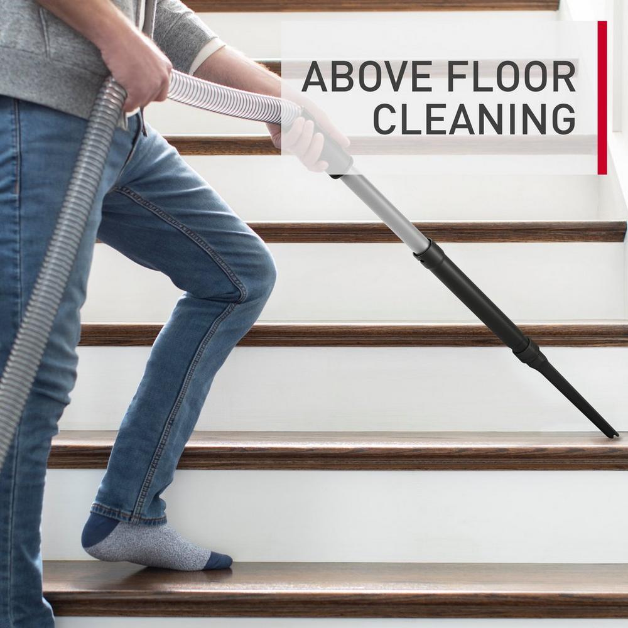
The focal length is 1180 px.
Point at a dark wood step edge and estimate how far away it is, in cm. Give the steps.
Position in the image: (446, 232)
Opposite edges: (258, 232), (623, 228)
Size in the image = √((623 - 258)² + (232 - 228)²) = 365 px
Real size ≈ 82.2 cm
Depth = focal length · real size / size in the image = 1180 · 82.2 / 365 = 265.7 cm
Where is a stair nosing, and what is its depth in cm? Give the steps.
Position in the image: (390, 142)
Opposite edges: (170, 142), (594, 142)
Size in the image = 594 - 170 = 424 px
Real size ≈ 106.0 cm
Depth = focal length · real size / size in the image = 1180 · 106.0 / 424 = 295.0 cm
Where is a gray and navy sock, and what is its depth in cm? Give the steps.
Position in the image: (146, 546)
Opposite edges: (83, 532), (230, 564)
Size in the image = √((230 - 83)² + (564 - 532)²) = 150 px
Real size ≈ 26.8 cm
Depth = focal length · real size / size in the image = 1180 · 26.8 / 150 = 210.8 cm
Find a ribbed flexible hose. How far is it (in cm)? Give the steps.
Position in the image: (232, 100)
Opposite edges: (170, 86), (298, 116)
Size in the image = √((298 - 170)² + (116 - 86)²) = 131 px
Real size ≈ 22.7 cm
Depth = focal length · real size / size in the image = 1180 · 22.7 / 131 = 204.5 cm
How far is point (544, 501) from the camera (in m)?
2.205
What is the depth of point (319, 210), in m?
2.954
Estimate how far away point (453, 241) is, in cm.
266.3
